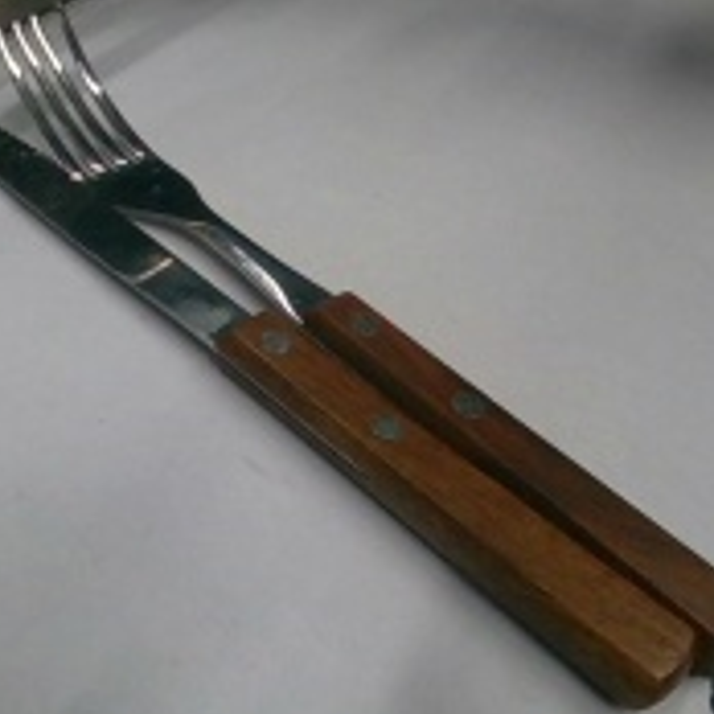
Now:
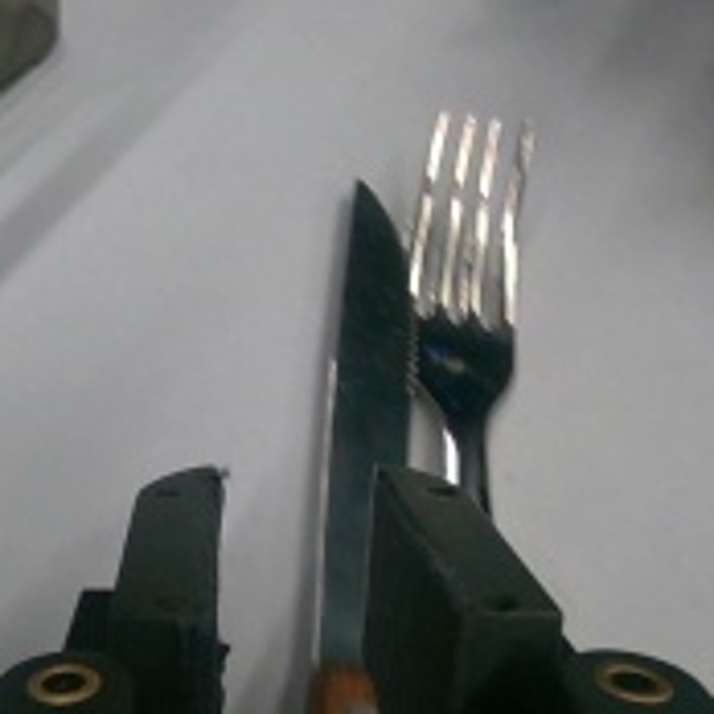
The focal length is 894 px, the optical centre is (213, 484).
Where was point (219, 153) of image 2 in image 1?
[222, 61]
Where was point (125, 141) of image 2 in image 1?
[152, 47]
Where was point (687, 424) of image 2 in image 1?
[555, 247]
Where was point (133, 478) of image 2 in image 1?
hidden
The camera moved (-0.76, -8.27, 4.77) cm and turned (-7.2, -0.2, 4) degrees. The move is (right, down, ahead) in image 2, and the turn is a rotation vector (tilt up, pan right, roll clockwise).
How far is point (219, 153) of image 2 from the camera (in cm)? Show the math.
Same point in image 1: (222, 61)
Lens distortion: small
Corrected for the turn = (222, 61) rotated by (7.2, 0.2, -4) degrees = (190, -86)
Parallax in y = -86 - 153 = -239 px
Pixels from centre = -86 - 484 = -570 px
Depth = (focal length · move down - pixels from centre · move ahead) / parallax = (894 · (-8.27) - (-570) · 4.77) / (-239) = (-7393.38 - (-2718.9)) / (-239) = -4674.48 / (-239) = 19.6 cm
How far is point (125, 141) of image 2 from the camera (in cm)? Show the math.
Same point in image 1: (152, 47)
Lens distortion: small
Corrected for the turn = (152, 47) rotated by (7.2, 0.2, -4) degrees = (114, -96)
Parallax in y = -96 - 141 = -237 px
Pixels from centre = -96 - 484 = -580 px
Depth = (focal length · move down - pixels from centre · move ahead) / parallax = (894 · (-8.27) - (-580) · 4.77) / (-237) = (-7393.38 - (-2766.6)) / (-237) = -4626.78 / (-237) = 19.5 cm
